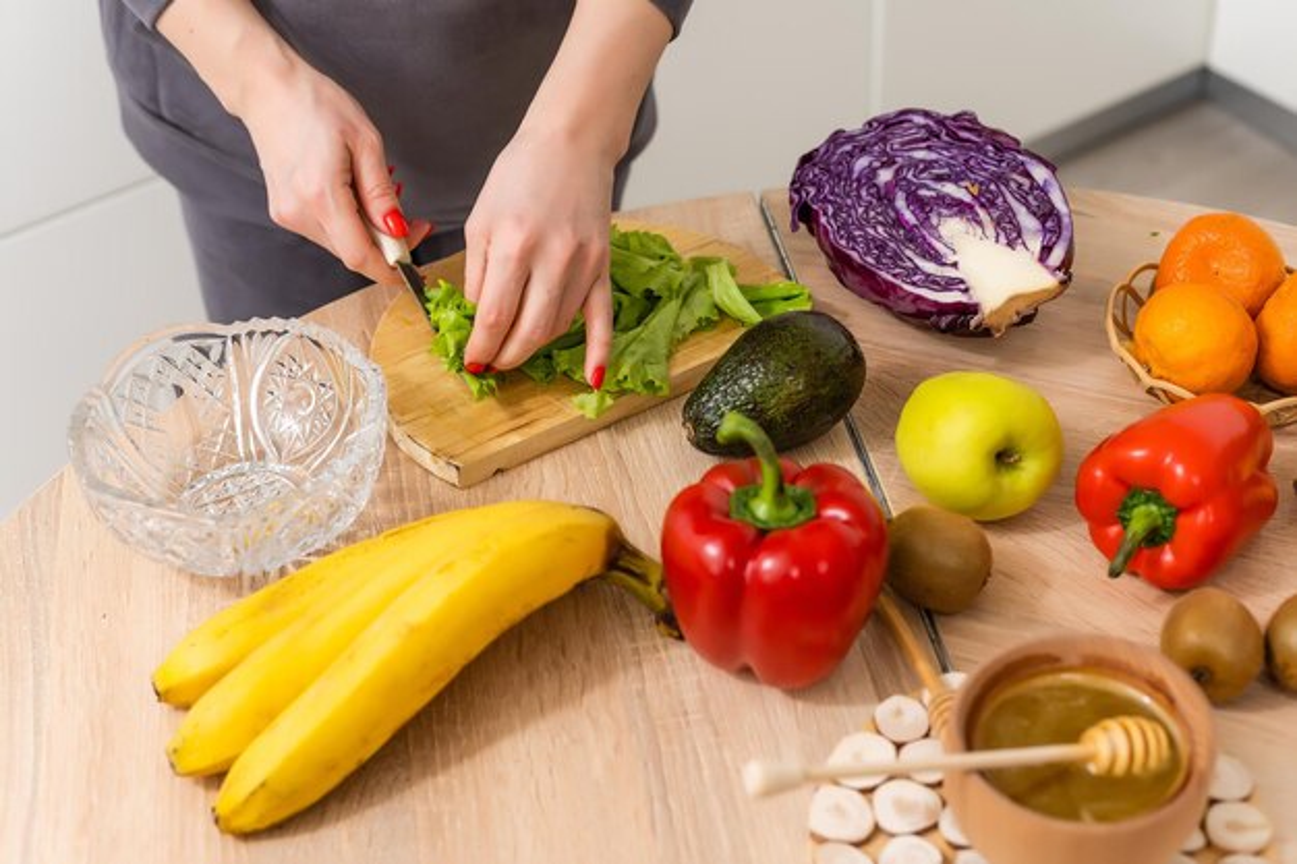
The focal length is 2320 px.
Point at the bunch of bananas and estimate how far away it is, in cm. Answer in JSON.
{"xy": [369, 647], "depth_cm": 89.9}
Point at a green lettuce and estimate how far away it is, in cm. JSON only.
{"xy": [637, 322], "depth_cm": 111.5}
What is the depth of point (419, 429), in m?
1.055
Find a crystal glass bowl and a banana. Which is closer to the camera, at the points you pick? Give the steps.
Crystal glass bowl: pixel (231, 444), depth ≈ 107.2 cm
Banana: pixel (413, 657), depth ≈ 89.8 cm
Depths: 89.8 < 107.2
Closer to the camera: banana
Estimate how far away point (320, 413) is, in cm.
107.3
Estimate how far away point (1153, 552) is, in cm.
95.9
